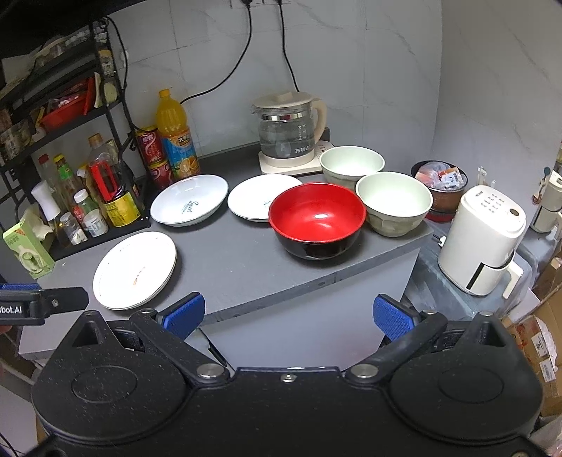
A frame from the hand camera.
* **deeper object, the surface at <389, 71> vs the white appliance at <483, 242>:** The surface at <389, 71>.
* **depth to the surface at <180, 73>:** 57 cm.
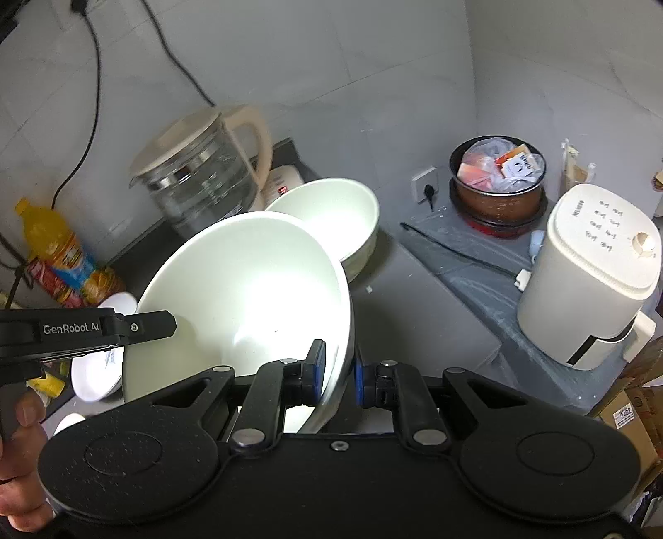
* **deeper object, the white appliance at <593, 274> vs the surface at <380, 158>:** The surface at <380, 158>.
* **depth to the surface at <509, 451>:** 5 cm.
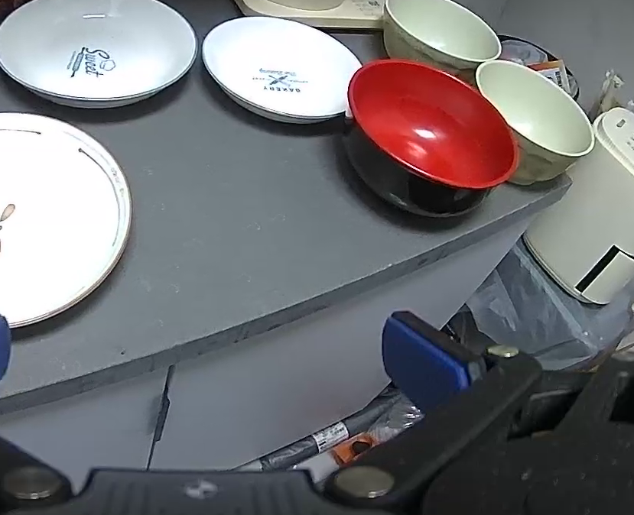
* **deeper object, the red-and-black bowl at <430, 134> vs the grey counter at <242, 221>:** The red-and-black bowl.
* **depth to the surface at <72, 386>:** 35 cm.
